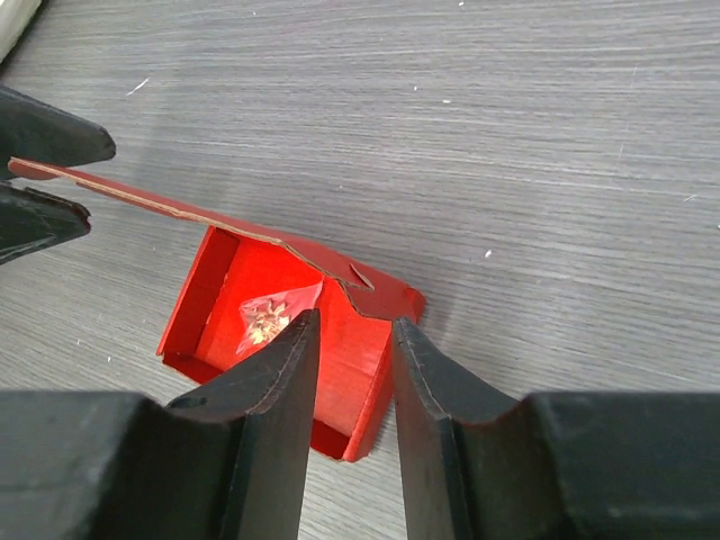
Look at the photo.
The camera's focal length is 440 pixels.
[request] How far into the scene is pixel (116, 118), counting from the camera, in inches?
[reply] Somewhere near 13.8 in.
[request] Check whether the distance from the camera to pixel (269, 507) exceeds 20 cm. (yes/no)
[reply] no
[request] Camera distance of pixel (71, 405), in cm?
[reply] 3.4 cm.
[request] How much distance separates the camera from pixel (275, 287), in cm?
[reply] Somewhere near 25.2 cm.
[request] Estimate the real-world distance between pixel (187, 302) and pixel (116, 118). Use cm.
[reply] Just about 19.8 cm.
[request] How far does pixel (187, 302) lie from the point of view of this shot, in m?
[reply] Around 0.248 m.
